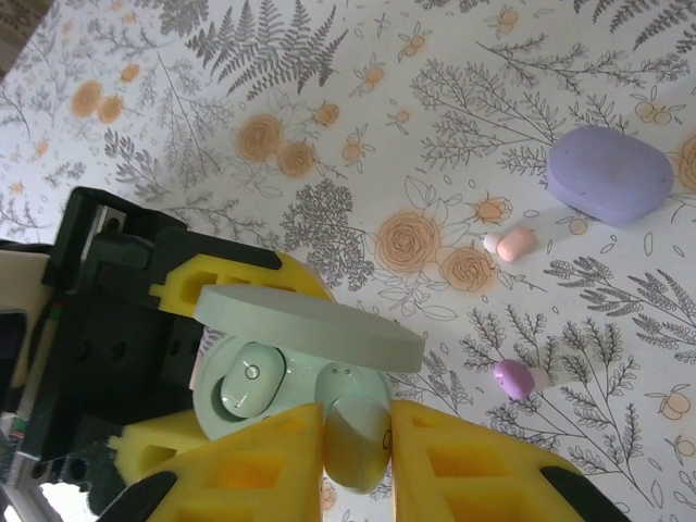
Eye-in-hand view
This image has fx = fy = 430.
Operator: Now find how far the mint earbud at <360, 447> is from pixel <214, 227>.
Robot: They're about 26.8 centimeters apart.
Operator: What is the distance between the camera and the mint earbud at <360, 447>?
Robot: I'd estimate 8.6 centimeters.
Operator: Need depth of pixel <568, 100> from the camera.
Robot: Maybe 25.5 centimeters.
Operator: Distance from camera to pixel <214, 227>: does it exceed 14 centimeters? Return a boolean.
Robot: true
